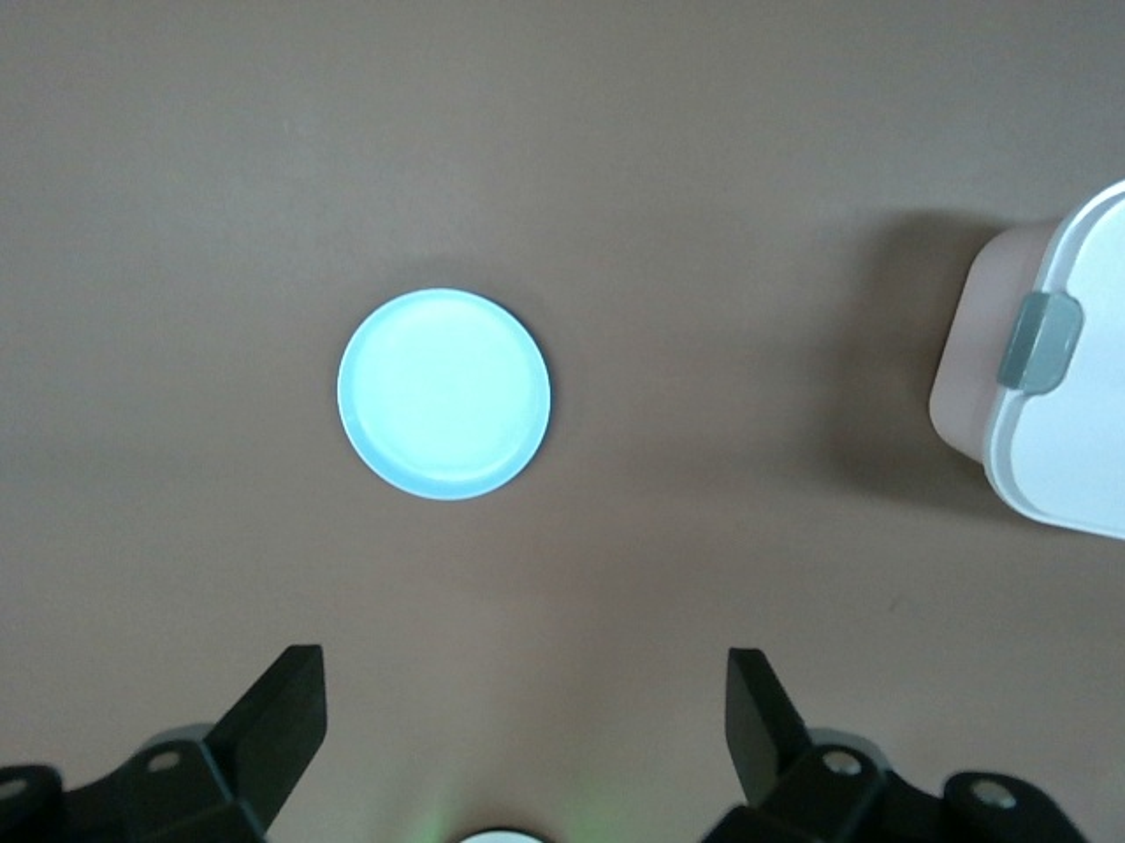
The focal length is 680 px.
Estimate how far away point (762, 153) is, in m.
0.56
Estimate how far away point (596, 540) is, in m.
0.64
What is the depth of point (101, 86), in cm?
55.7
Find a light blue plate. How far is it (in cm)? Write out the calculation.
Location: (443, 394)
Opposite edges: (338, 394), (551, 394)
Apparent size = 551 - 338 = 213 px
Actual size ≈ 18.8 cm
Distance = focal length * actual size / apparent size = 680 * 18.8 / 213 = 60.0 cm
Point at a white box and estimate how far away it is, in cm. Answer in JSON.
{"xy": [1066, 394], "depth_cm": 45.1}
